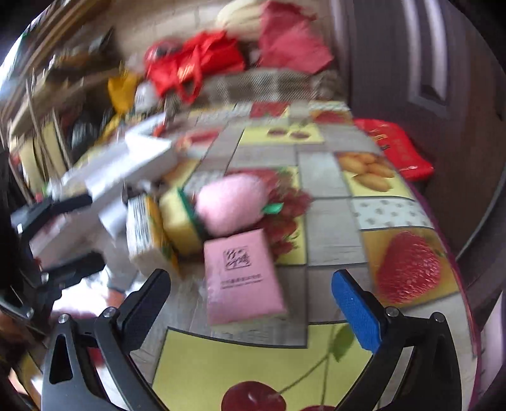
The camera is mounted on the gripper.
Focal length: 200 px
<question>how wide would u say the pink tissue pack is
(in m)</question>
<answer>Maybe 0.048 meters.</answer>
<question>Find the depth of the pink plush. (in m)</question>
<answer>It's about 0.166 meters away.</answer>
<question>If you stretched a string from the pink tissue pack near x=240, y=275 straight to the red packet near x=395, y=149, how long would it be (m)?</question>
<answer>Looks like 0.619 meters.</answer>
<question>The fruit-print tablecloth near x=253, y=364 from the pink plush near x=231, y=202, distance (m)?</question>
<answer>It comes to 0.128 meters.</answer>
